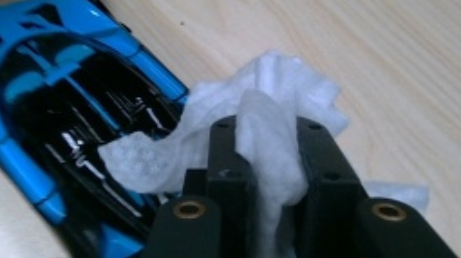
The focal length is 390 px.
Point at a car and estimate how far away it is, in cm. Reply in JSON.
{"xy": [46, 78], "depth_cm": 13.3}
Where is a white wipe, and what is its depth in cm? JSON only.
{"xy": [275, 91], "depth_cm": 9.2}
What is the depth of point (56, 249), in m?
0.129
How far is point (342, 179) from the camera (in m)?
0.070
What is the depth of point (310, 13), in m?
0.192
